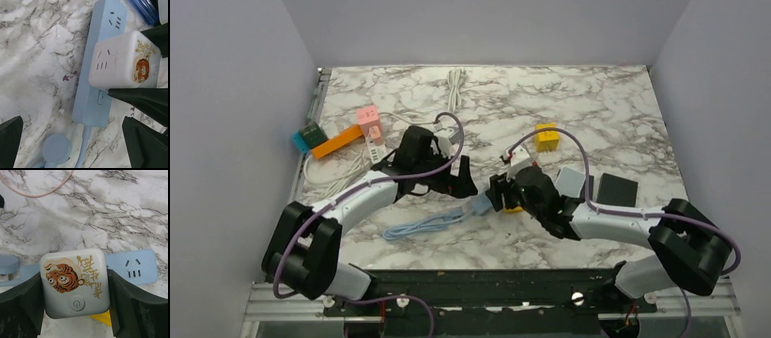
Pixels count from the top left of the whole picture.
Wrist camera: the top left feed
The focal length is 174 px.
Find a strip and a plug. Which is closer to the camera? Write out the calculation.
Strip: pixel (88, 99), depth ≈ 20.8 cm
Plug: pixel (122, 61), depth ≈ 16.7 cm
Comparison: 16.7 < 20.8
Closer to the camera: plug
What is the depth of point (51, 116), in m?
0.237
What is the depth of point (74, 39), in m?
0.247
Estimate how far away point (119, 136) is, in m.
0.296
